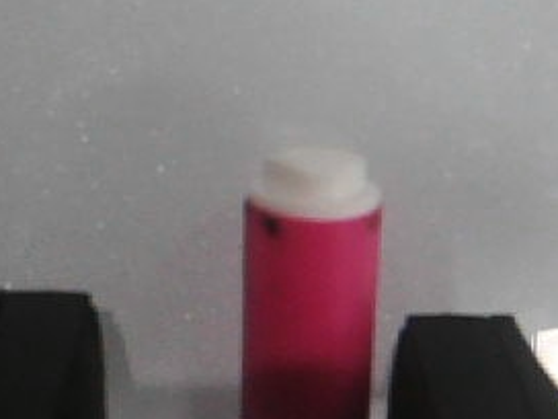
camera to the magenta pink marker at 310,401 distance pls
The camera is 11.3 centimeters from the magenta pink marker at 310,401.
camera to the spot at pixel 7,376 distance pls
The camera is 9.9 centimeters from the spot at pixel 7,376.
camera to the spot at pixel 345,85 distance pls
The camera is 11.8 centimeters from the spot at pixel 345,85.
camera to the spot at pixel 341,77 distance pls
The camera is 11.8 centimeters from the spot at pixel 341,77.
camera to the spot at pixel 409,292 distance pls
The camera is 12.5 centimeters from the spot at pixel 409,292.
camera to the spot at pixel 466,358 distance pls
The camera is 10.6 centimeters from the spot at pixel 466,358.
